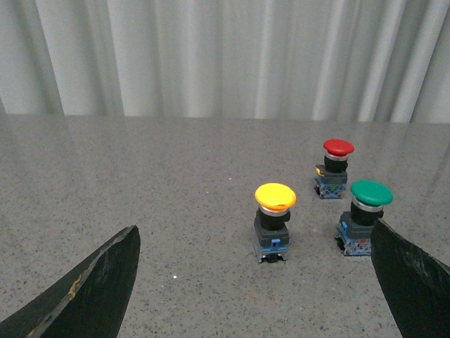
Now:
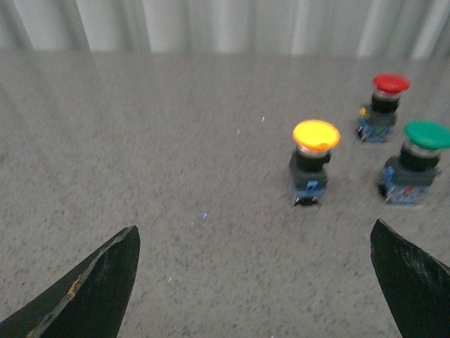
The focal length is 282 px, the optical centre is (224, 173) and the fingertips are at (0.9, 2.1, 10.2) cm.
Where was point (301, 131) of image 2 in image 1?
[262, 193]
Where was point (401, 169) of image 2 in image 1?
[352, 224]
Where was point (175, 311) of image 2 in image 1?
out of view
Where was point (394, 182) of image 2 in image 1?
[348, 236]
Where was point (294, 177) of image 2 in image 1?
[258, 236]
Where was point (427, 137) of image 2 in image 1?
[370, 195]
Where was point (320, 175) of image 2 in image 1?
[282, 233]
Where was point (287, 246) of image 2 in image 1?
[256, 304]
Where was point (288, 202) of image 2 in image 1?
[255, 260]
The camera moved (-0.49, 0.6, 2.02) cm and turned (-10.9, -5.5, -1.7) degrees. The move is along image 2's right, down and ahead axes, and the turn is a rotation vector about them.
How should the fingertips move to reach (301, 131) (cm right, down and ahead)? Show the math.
Match in image 1: (262, 193)
Lens distortion: small
With the camera's turn undone = (262, 193) rotated by (10.9, 5.5, 1.7) degrees = (290, 141)
Disparity in x = 290 - 301 = -11 px
Pixels from centre = 290 - 224 = 66 px
Depth = (focal length * move right - pixels from centre * move ahead) / disparity = (282 * (-0.49) - 66 * 2.02) / (-11) = (-138.18 - 133.32) / (-11) = -271.5 / (-11) = 24.7 cm
Right of the camera = (x - centre x) * depth / focal length = (301 - 224) * 24.7 / 282 = 6.7 cm
Down from the camera = (y - centre y) * depth / focal length = (131 - 173) * 24.7 / 282 = -3.7 cm
From the fingertips = (right, down, depth) - fingertips = (6.7, -3.7, 24.7) - (0.9, 2.1, 10.2) = (5.8, -5.8, 14.5) cm
Is that point where the fingertips would close? no
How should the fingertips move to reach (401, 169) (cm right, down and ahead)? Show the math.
Match in image 1: (352, 224)
Lens distortion: small, but the shift is too small to rely on once the turn is undone
Estimated depth: about 25.1 cm
Right of the camera: about 15.9 cm
Down from the camera: about -0.3 cm
From the fingertips = (right, down, depth) - fingertips = (15.9, -0.3, 25.1) - (0.9, 2.1, 10.2) = (15.0, -2.4, 14.9) cm
Is that point where the fingertips would close? no
